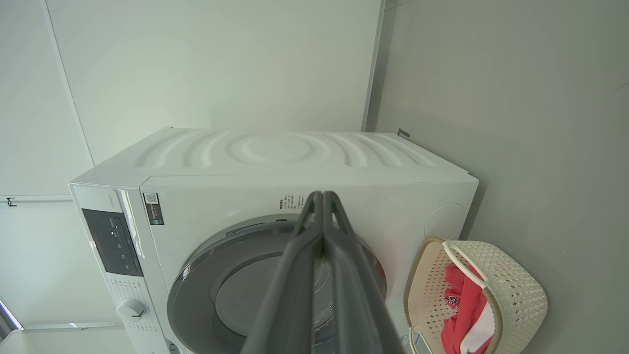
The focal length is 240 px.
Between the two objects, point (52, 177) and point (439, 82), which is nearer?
point (439, 82)

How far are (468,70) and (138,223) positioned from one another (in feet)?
2.056

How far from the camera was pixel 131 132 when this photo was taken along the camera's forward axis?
70.9cm

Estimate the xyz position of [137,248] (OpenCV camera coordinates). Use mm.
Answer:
(-255, 106, 349)

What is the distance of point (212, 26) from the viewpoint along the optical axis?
66.2 cm

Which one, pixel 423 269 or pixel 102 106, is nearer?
pixel 423 269

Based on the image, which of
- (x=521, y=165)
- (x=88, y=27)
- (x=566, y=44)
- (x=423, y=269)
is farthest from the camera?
(x=88, y=27)

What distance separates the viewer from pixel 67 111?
0.667 m

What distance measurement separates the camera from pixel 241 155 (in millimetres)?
426

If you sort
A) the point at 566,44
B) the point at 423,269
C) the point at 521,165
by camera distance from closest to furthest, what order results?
the point at 566,44, the point at 521,165, the point at 423,269

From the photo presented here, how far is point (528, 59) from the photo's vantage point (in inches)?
13.92

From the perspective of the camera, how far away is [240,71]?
0.721 metres

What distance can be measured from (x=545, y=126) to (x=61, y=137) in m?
1.141

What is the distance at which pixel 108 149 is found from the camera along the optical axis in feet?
2.355

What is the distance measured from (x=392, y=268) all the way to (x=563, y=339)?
0.255 m

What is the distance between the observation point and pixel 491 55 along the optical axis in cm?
41.5

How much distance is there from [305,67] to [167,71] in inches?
15.72

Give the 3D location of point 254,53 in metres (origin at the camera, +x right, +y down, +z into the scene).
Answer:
(-0.168, -0.358, 0.706)

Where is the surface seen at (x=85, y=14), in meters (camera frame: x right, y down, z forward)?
(-0.599, -0.428, 0.602)

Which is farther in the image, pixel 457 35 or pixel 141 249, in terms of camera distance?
pixel 457 35

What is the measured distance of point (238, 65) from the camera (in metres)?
0.713

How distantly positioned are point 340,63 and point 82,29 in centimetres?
72.0

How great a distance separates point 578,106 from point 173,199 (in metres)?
0.542
